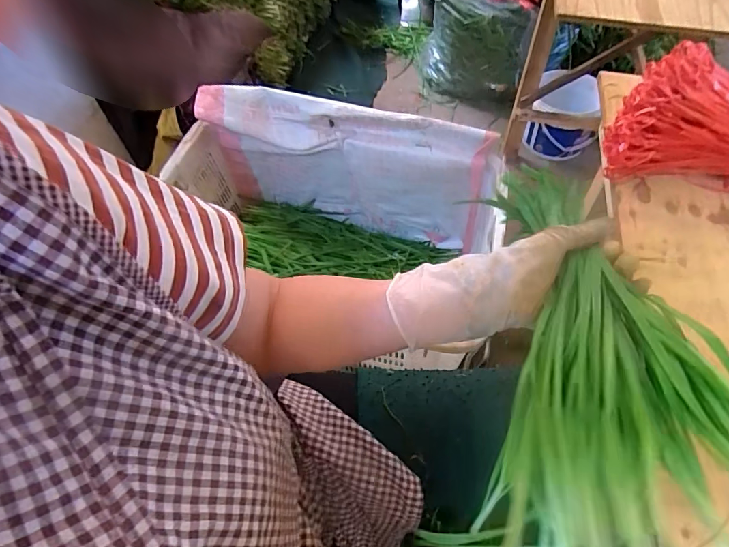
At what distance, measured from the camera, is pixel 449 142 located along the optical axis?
2.942ft

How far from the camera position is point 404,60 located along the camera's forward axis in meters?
1.806

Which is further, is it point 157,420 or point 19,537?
point 157,420

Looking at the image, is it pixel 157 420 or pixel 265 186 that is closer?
pixel 157 420

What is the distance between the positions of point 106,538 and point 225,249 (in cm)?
19.4

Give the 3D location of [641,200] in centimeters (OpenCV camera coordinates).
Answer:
(32.5, -8.5, 47.4)

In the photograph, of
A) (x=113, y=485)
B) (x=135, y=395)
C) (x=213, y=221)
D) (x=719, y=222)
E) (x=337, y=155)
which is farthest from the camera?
(x=337, y=155)

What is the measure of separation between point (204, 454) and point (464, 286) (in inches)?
7.95

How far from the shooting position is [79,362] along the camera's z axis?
8.09 inches

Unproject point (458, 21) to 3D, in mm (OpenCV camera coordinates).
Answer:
(326, -849, 1473)

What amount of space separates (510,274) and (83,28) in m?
1.237

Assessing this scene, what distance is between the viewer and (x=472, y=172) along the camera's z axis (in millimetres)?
911

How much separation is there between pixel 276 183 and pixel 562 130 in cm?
87.2

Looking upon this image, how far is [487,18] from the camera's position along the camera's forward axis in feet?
4.451

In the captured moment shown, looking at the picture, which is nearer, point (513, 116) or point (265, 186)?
point (265, 186)

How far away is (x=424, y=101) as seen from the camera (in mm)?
1694

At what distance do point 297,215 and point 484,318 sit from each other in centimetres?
86.8

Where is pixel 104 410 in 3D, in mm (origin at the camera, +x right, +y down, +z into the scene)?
(-120, 65, 208)

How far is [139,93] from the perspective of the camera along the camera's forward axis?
1184 millimetres

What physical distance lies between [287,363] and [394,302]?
112mm

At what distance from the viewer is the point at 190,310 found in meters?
0.272

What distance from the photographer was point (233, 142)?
99.8cm

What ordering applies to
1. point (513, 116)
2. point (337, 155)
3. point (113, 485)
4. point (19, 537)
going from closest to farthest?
point (19, 537), point (113, 485), point (337, 155), point (513, 116)
